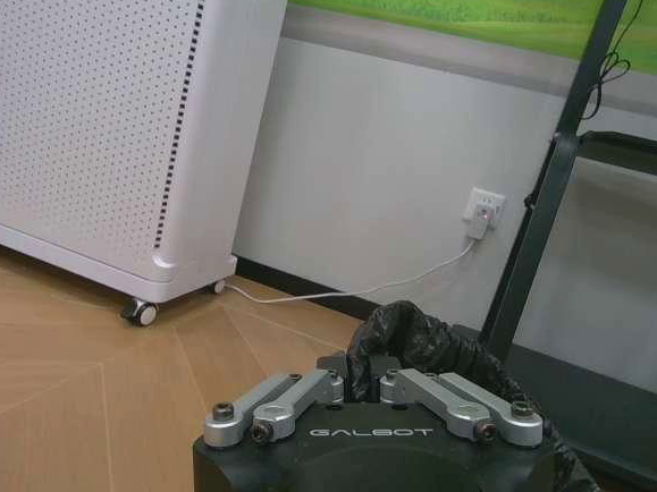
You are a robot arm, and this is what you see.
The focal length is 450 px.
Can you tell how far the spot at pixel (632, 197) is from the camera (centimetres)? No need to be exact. It's about 104 cm away.
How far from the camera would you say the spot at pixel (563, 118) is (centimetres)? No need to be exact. Roughly 95 cm.
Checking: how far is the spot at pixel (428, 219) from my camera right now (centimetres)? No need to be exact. Close to 118 cm.
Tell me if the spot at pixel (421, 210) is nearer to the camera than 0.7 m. No
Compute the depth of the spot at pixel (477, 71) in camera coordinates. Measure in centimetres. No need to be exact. 110 cm.
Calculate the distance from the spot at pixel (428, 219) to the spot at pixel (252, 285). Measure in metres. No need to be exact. roughly 0.53 m
